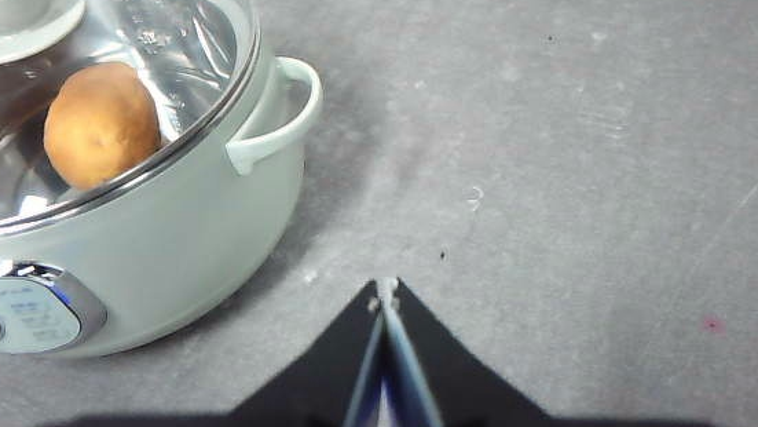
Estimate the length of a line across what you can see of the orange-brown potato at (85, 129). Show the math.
Real span: about 6.7 cm
Edges: (47, 153), (149, 92)
Span in pixels = sqrt((149 - 47)^2 + (153 - 92)^2) = 119 px
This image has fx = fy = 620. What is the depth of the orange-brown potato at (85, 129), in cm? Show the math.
Distance = focal length * real span / span in pixels = 620 * 6.7 / 119 = 34.9 cm
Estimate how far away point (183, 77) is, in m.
0.436
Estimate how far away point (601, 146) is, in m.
0.446
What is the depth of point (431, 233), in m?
0.412
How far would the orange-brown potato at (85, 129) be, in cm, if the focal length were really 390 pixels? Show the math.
Distance = focal length * real span / span in pixels = 390 * 6.7 / 119 = 22.0 cm
